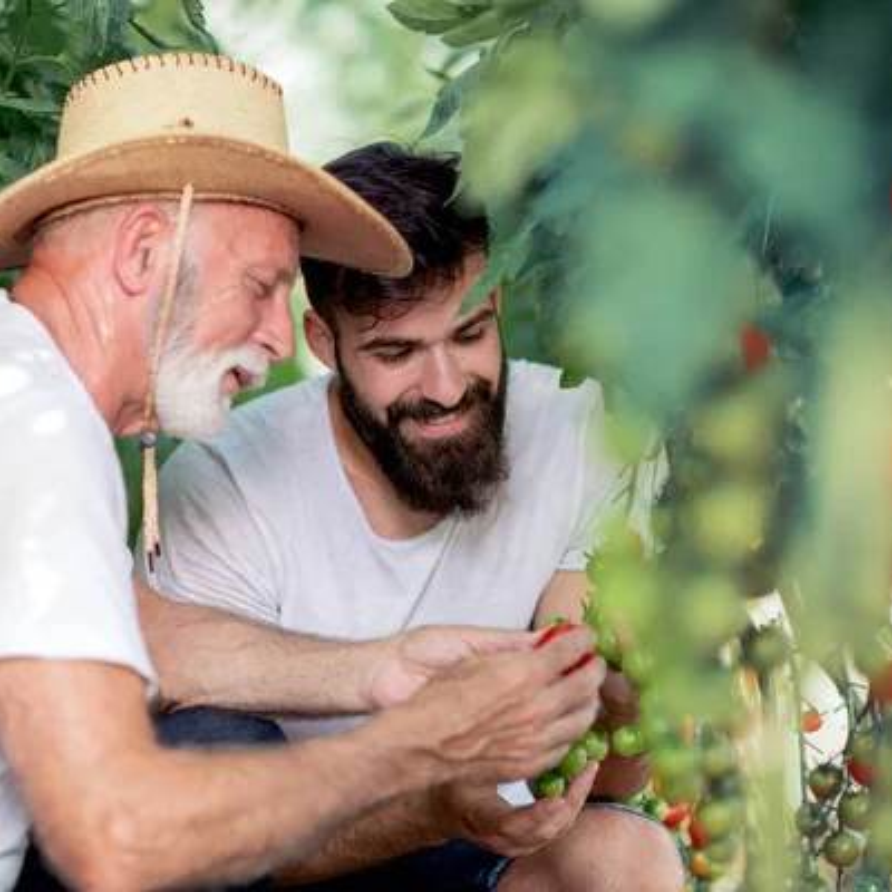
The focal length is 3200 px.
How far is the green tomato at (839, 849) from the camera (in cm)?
169.7
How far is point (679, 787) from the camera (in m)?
1.693
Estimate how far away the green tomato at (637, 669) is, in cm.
178.4
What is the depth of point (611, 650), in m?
1.880
